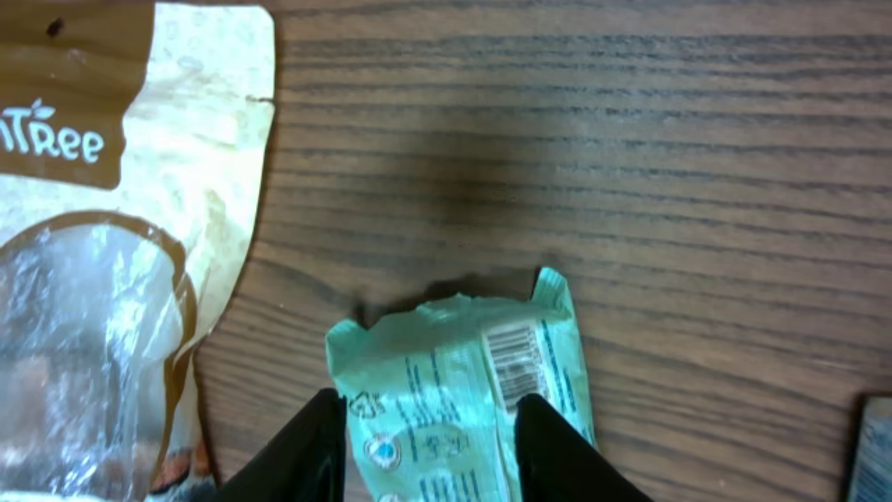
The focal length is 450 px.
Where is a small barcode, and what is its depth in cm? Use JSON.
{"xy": [512, 346], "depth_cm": 12.1}
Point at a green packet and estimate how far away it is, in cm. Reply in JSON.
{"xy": [435, 371], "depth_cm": 12.0}
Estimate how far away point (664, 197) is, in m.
0.140
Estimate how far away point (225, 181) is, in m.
0.148
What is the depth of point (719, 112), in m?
0.135
